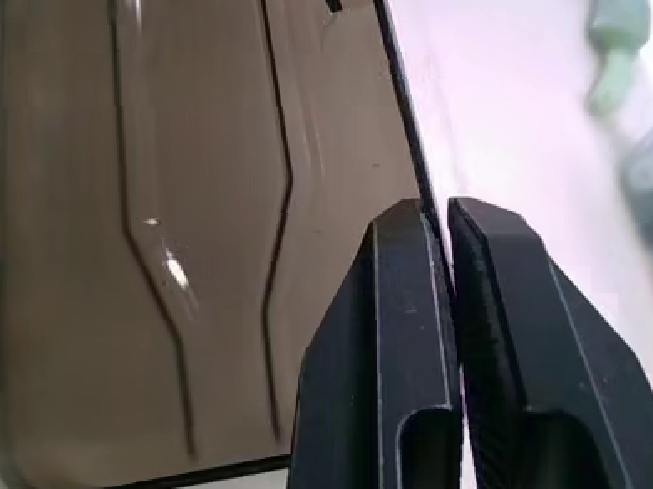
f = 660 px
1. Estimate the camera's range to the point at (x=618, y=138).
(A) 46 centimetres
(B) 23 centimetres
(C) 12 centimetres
(A) 46 centimetres
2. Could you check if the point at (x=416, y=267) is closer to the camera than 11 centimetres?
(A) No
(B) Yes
(B) Yes
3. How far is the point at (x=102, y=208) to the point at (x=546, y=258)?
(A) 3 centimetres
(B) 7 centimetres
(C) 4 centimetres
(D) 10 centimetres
(D) 10 centimetres
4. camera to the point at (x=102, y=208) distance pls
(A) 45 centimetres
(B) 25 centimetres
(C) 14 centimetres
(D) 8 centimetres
(C) 14 centimetres
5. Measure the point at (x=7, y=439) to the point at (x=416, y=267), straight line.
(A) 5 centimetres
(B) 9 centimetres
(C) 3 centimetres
(B) 9 centimetres
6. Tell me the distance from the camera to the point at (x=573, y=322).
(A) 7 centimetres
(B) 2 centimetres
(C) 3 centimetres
(A) 7 centimetres
